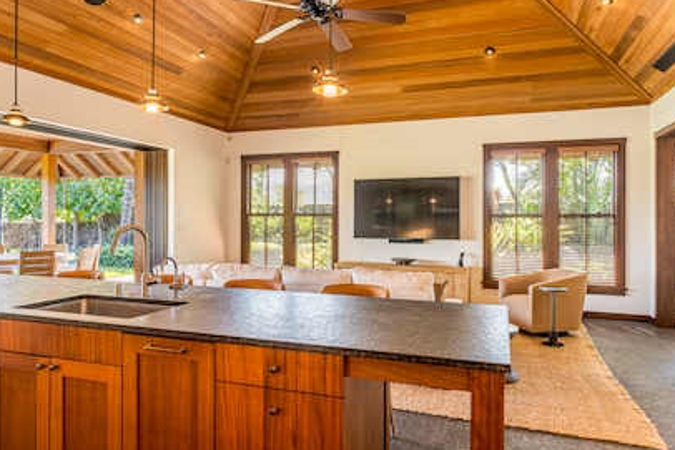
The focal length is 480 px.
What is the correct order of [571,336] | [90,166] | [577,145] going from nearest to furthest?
[571,336]
[577,145]
[90,166]

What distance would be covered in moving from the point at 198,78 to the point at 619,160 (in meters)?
5.92

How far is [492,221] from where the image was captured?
701 centimetres

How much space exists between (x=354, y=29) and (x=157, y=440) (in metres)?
5.63

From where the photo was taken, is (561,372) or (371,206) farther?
(371,206)

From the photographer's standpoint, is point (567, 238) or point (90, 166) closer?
point (567, 238)

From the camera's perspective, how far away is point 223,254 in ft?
27.4

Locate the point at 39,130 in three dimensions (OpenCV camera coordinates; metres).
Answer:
(-3.39, -1.07, 5.32)

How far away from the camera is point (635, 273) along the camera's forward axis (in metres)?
6.44

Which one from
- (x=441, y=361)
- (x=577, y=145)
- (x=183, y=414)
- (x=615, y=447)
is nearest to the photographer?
(x=441, y=361)

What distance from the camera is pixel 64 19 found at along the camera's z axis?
4.77m

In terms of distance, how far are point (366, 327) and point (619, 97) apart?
6050 mm

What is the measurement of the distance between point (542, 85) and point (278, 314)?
5.73m

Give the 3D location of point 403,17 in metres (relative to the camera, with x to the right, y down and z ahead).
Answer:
(0.52, -1.65, 3.80)

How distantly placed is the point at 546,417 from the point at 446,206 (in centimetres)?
407

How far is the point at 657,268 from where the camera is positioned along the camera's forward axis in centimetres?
611

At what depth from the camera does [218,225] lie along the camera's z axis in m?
8.28

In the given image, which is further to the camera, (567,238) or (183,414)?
(567,238)

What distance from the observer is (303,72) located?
7.12 m

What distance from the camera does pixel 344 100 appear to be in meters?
7.45

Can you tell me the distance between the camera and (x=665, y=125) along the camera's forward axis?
19.0 feet

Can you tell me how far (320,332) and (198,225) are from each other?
625cm

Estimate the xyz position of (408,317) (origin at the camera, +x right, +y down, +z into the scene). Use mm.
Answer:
(328, 436, 2232)
